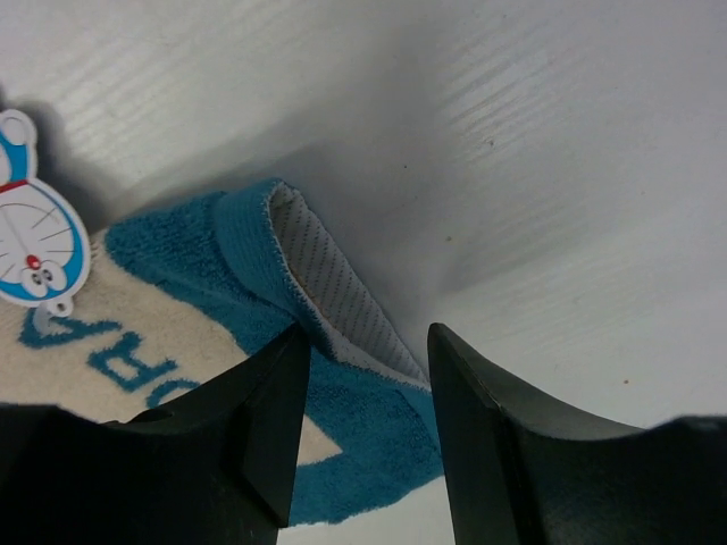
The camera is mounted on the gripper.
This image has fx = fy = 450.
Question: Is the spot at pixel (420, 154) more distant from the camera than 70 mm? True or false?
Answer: True

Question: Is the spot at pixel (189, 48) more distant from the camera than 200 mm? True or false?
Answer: False

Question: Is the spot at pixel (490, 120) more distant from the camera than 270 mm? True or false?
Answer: False

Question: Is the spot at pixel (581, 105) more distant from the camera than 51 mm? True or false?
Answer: True

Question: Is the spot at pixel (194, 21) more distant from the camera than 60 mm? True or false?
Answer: True

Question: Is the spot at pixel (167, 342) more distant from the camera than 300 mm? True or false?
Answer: False

